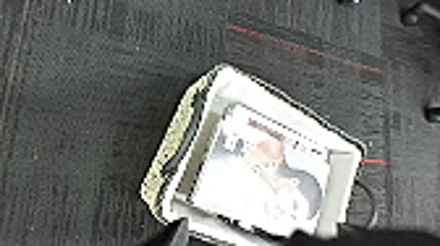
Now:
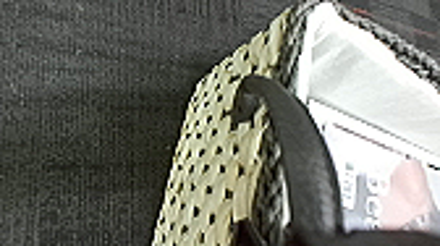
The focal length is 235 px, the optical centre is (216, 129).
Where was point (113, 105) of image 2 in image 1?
[148, 98]
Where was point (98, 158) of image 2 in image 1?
[138, 121]
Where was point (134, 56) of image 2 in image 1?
[160, 74]
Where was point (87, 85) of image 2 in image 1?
[137, 86]
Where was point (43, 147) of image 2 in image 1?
[116, 113]
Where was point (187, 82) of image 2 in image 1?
[186, 89]
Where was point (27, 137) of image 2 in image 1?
[110, 107]
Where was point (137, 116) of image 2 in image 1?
[158, 104]
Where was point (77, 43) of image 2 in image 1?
[134, 66]
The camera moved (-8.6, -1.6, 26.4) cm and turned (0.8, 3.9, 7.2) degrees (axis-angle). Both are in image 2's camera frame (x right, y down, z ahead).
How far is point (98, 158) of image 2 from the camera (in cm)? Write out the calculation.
Match in image 1: (138, 121)
Lens distortion: small
Without the rotation = (138, 121) rotated by (-0.8, -3.9, -7.2) degrees = (120, 135)
Parallax in y = 135 − 158 = -23 px
Pixels from centre = 135 − 129 = 6 px
Depth = (focal length × move down − pixels from centre × move ahead) ÷ parallax = (235 × (-1.6) − 6 × 26.4) ÷ (-23) = (-376 − 158.4) ÷ (-23) = -534.4 ÷ (-23) = 23.2 cm
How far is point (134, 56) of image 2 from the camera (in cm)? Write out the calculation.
Match in image 1: (160, 74)
Lens distortion: small
Without the rotation = (160, 74) rotated by (-0.8, -3.9, -7.2) degrees = (137, 85)
Parallax in y = 85 − 56 = 29 px
Pixels from centre = 85 − 129 = -44 px
Depth = (focal length × move down − pixels from centre × move ahead) ÷ parallax = (235 × (-1.6) − (-44) × 26.4) ÷ 29 = (-376 − (-1161.6)) ÷ 29 = 785.6 ÷ 29 = 27.1 cm
